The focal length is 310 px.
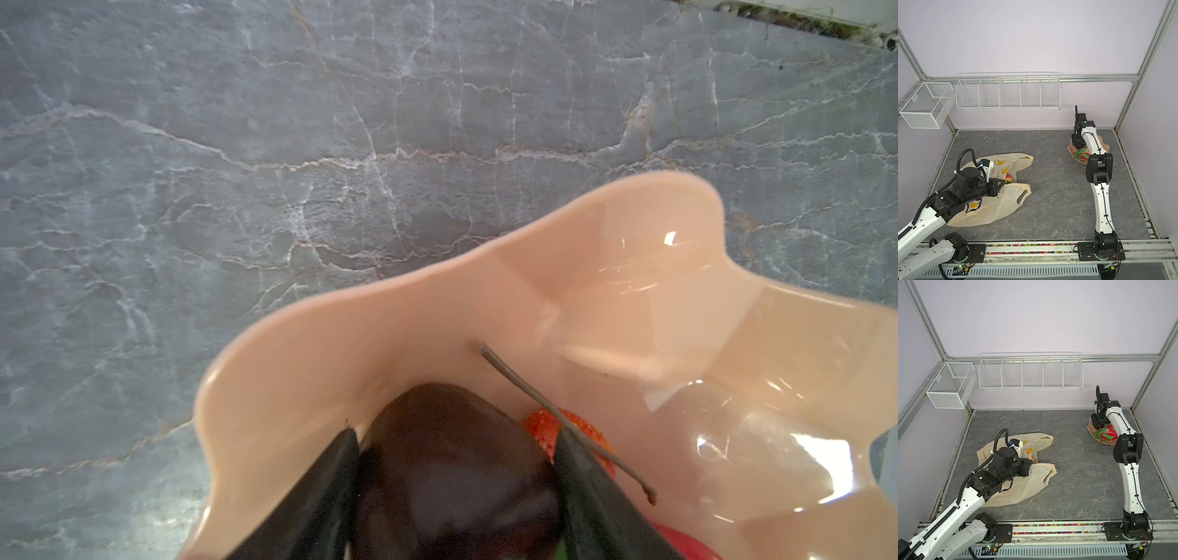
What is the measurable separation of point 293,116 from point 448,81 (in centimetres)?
6.4

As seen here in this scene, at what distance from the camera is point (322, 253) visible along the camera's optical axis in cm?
12.9

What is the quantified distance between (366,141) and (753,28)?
189 mm

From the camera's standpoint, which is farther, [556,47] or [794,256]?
[794,256]

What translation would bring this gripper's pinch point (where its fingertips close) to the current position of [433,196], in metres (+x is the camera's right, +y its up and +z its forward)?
(-0.007, 0.080, 0.039)

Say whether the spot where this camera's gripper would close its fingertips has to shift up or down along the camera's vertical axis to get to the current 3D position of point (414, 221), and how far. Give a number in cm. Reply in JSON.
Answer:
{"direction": "up", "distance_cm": 7.0}

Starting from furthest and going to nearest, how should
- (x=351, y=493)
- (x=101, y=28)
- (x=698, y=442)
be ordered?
(x=698, y=442) > (x=101, y=28) > (x=351, y=493)

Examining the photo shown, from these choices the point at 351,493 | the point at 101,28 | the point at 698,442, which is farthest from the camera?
the point at 698,442

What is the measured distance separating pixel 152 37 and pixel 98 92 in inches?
1.06

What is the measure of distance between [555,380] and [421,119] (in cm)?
12.0

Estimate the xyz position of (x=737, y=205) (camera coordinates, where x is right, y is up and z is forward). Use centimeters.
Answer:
(13.9, 3.0, 15.5)

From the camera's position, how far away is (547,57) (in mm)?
136

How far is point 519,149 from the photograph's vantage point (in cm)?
13.7

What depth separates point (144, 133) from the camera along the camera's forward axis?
117 mm

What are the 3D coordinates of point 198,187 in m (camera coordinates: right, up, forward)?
(-0.098, 0.030, 0.121)

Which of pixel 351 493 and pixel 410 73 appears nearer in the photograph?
pixel 351 493

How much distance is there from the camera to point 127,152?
0.116m

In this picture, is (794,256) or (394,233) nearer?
(394,233)

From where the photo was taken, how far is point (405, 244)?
13.3cm

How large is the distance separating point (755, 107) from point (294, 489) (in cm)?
23.2

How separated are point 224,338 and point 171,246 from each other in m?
0.038

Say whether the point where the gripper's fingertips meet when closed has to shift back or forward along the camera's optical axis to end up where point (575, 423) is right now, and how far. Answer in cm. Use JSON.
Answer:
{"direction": "forward", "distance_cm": 3.6}

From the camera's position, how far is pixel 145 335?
0.401 ft

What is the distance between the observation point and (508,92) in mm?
134

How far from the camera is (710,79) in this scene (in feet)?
0.485

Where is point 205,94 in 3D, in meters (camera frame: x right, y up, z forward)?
(-0.094, 0.062, 0.118)

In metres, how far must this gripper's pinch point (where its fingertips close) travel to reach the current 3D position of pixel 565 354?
0.071
